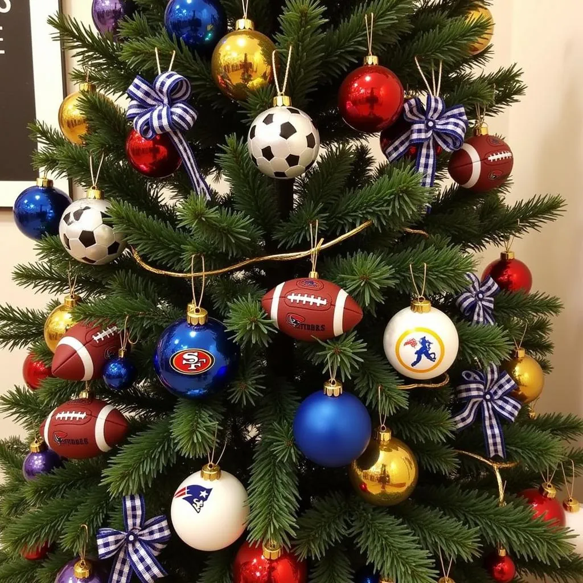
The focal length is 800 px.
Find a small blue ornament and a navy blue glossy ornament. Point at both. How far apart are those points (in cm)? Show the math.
Small blue ornament: pixel (196, 356), depth ~ 78.2 cm
Navy blue glossy ornament: pixel (332, 426), depth ~ 76.8 cm
Difference in the image plane ~ 14.9 cm
Depth difference = 78.2 - 76.8 = 1.4 cm
Straight-line distance = sqrt(difference in the image plane**2 + depth difference**2) = sqrt(14.9**2 + 1.4**2) = 15.0 cm
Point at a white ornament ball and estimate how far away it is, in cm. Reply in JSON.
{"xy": [210, 509], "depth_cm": 79.9}
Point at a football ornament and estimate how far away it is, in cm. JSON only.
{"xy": [83, 428], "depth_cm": 85.6}
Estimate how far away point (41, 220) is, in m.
0.972
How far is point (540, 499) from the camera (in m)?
0.952
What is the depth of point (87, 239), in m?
0.867
